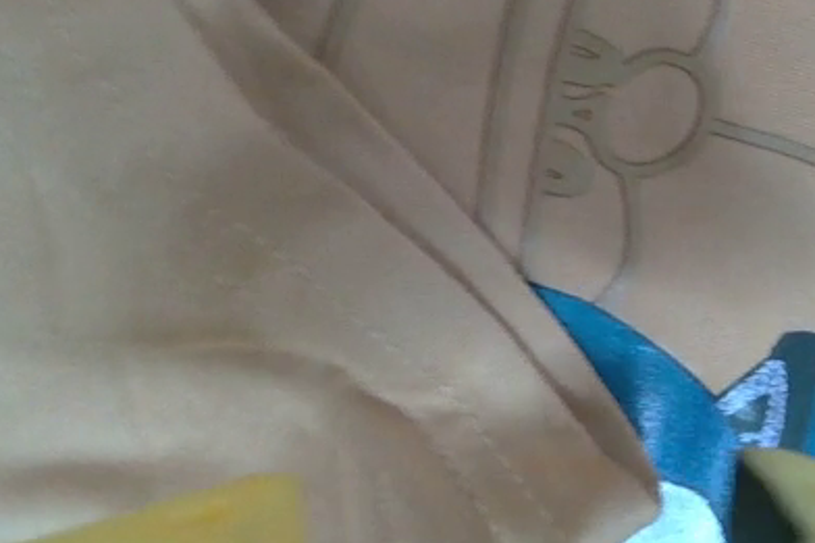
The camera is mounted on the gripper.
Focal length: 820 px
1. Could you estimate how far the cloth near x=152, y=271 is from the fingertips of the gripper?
~5.7 cm
